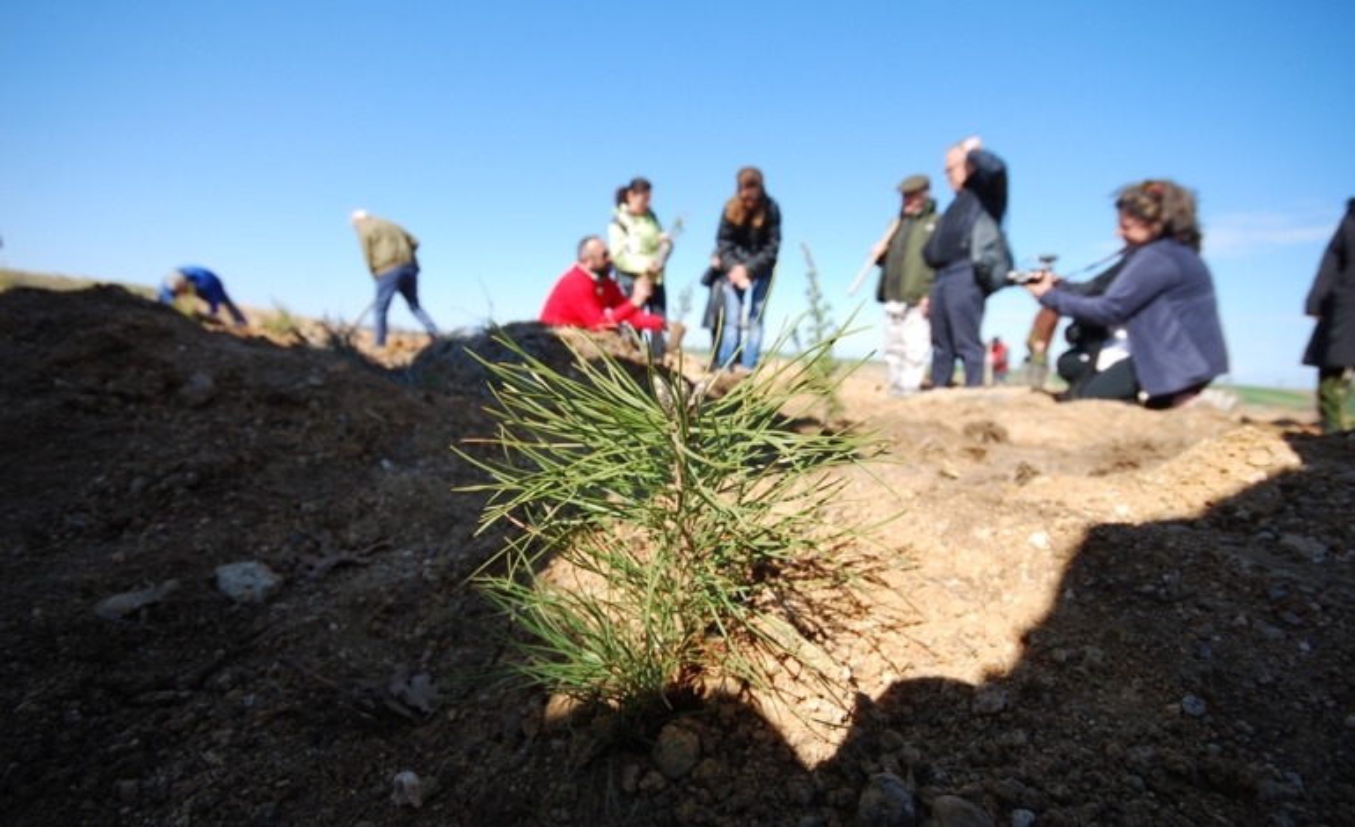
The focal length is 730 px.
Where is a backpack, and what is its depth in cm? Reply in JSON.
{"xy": [989, 254], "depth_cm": 483.3}
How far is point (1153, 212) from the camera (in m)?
4.213
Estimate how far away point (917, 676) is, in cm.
196.7
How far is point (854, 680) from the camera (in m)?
1.965
